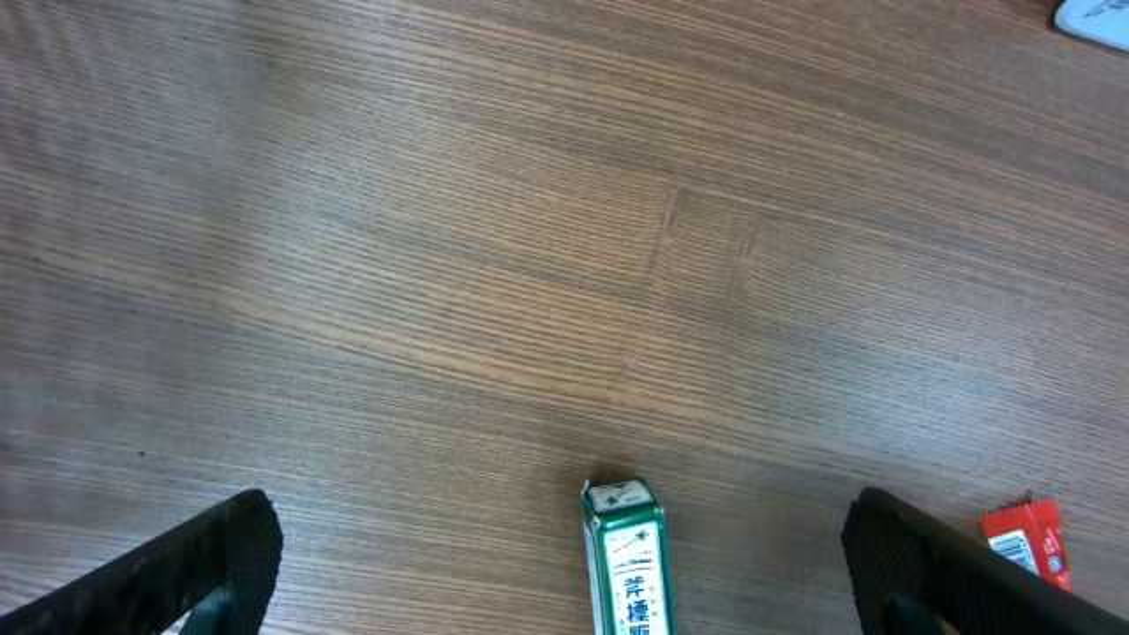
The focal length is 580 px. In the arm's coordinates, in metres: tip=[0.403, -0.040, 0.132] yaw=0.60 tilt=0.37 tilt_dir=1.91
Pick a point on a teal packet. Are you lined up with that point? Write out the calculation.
Teal packet: pixel (625, 517)
Where the gripper would land: (529, 366)
Error right in the picture: about 0.036 m
Error up in the picture: about -0.055 m
Picture right, in the arm's axes = (cos(yaw), sin(yaw)) = (cos(0.60), sin(0.60)) = (0.825, 0.565)
Picture up, in the arm's axes = (-sin(yaw), cos(yaw)) = (-0.565, 0.825)
Move = error right * picture right + error up * picture up = 0.036 * (0.825, 0.565) + (-0.055) * (-0.565, 0.825) = (0.061, -0.025) m
Goal = tip + move = (0.403, -0.040) + (0.061, -0.025) = (0.464, -0.065) m
Distance to move = sqrt(0.061^2 + (-0.025)^2) = 0.066 m
Lined up (within 0.02 m)? 0.066 >= 0.02, so no
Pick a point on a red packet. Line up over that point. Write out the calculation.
Red packet: pixel (1025, 526)
Where the gripper would land: (529, 366)
Error right in the picture: about 0.237 m
Error up in the picture: about -0.080 m
Picture right, in the arm's axes = (cos(yaw), sin(yaw)) = (cos(0.60), sin(0.60)) = (0.825, 0.565)
Picture up, in the arm's axes = (-sin(yaw), cos(yaw)) = (-0.565, 0.825)
Move = error right * picture right + error up * picture up = 0.237 * (0.825, 0.565) + (-0.080) * (-0.565, 0.825) = (0.241, 0.068) m
Goal = tip + move = (0.403, -0.040) + (0.241, 0.068) = (0.644, 0.028) m
Distance to move = sqrt(0.241^2 + 0.068^2) = 0.250 m
Lined up already (within 0.02 m)? 0.250 >= 0.02, so no
